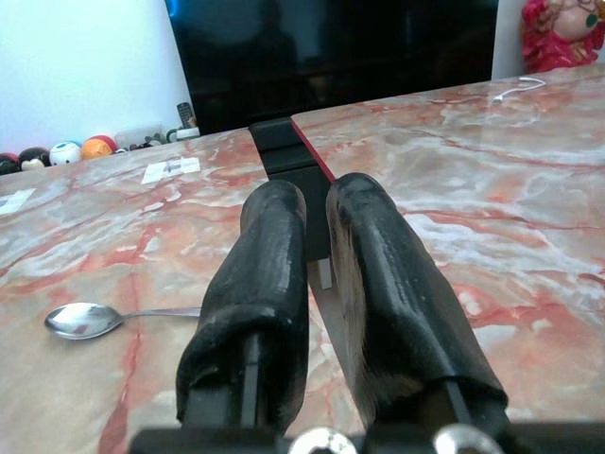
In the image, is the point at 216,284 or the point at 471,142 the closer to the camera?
the point at 216,284

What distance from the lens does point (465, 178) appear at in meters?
0.464

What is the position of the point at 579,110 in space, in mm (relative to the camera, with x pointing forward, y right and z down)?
(641, 467, -192)

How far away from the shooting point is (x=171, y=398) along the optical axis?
9.89 inches

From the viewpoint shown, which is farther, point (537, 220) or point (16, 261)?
point (16, 261)

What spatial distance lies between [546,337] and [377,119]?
0.578 meters

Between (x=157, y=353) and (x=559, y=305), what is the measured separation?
0.962 feet

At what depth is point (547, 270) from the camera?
0.980 ft

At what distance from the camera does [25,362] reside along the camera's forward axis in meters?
0.302

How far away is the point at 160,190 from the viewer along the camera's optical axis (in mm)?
604

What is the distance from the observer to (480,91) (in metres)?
0.857

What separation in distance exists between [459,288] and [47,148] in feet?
4.956

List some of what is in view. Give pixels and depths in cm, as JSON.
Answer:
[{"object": "spoon", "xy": [79, 320], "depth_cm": 30.3}]

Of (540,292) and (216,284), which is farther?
(540,292)

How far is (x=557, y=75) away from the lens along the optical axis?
89.9cm

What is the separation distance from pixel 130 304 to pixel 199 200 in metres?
0.222

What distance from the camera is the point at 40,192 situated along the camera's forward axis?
2.265ft

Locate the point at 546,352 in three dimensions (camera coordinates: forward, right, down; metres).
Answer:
(0.235, 0.151, 0.079)
